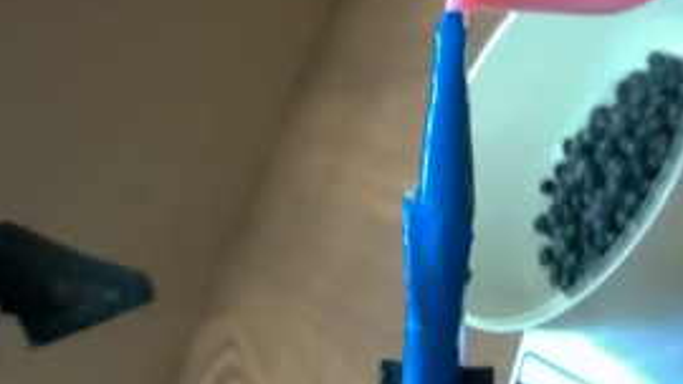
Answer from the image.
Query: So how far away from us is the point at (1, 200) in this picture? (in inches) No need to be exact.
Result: 40 inches
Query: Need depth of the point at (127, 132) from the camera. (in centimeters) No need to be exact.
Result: 104 centimeters
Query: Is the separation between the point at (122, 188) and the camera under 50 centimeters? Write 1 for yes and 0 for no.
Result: 0
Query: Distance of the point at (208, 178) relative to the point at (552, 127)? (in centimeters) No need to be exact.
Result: 73 centimeters
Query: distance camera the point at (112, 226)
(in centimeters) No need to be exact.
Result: 106 centimeters
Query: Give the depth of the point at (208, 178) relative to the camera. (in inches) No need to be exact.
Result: 42 inches
